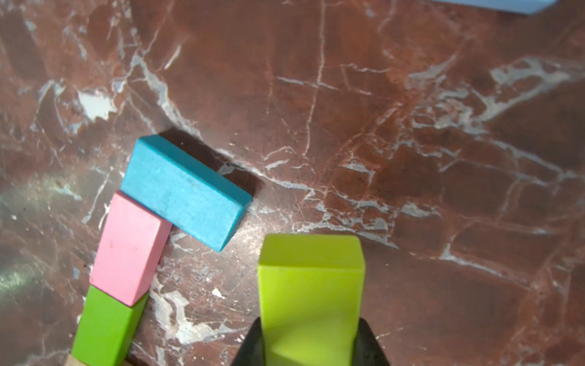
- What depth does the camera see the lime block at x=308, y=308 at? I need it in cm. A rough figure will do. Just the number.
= 8
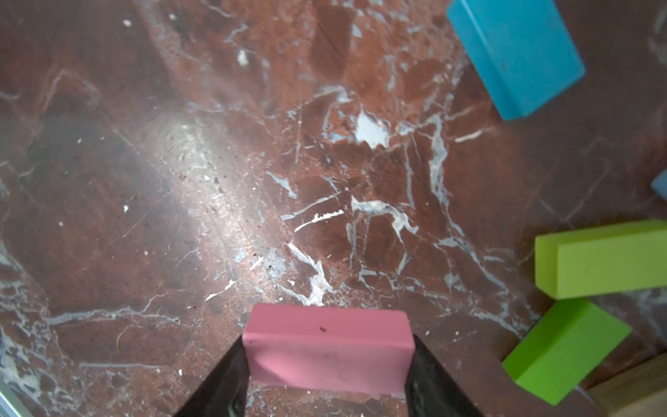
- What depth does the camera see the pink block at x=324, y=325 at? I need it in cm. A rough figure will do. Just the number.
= 8
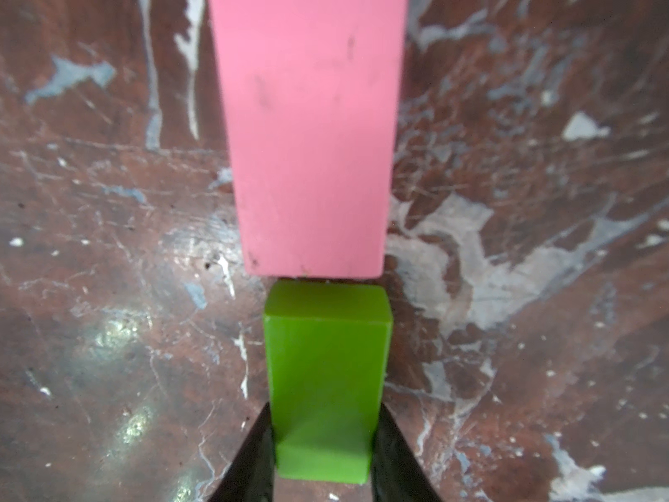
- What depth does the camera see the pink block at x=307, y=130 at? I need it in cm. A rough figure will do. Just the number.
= 5
